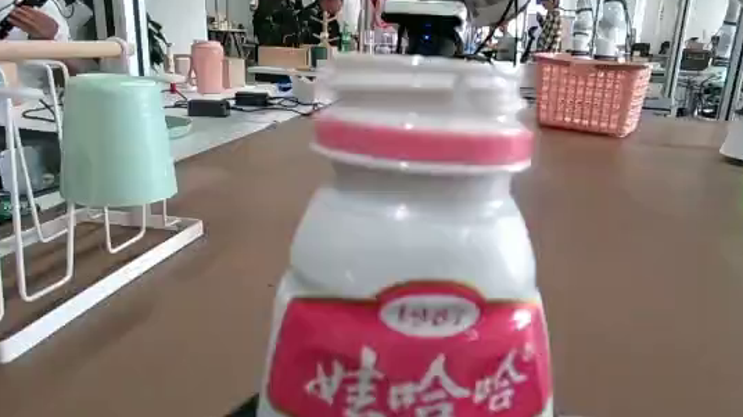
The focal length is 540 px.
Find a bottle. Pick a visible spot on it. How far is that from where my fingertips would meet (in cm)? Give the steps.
Where the fingertips would meet: pixel (405, 380), depth: about 15.6 cm
Bottle: pixel (405, 399), depth: about 8.3 cm
Ahead = object depth - fingertip depth = 8.3 - 15.6 = -7.3 cm
Right of the fingertips: about 0.4 cm
Down from the fingertips: about -2.1 cm
Distance = sqrt(ahead^2 + right^2 + down^2) = sqrt((-7.3)^2 + 0.4^2 + (-2.1)^2) = 7.6 cm
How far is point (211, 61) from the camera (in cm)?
160.4
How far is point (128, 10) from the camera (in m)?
0.60
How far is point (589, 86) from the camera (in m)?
1.27
